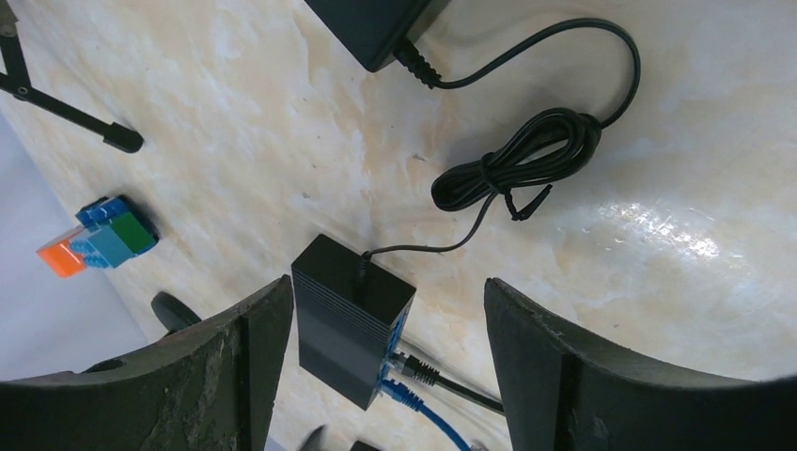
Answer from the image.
- Along the gripper's forward direction, how far do the fingertips have left to the blue lead at (406, 393) (centimetres)?
- 1.5 centimetres
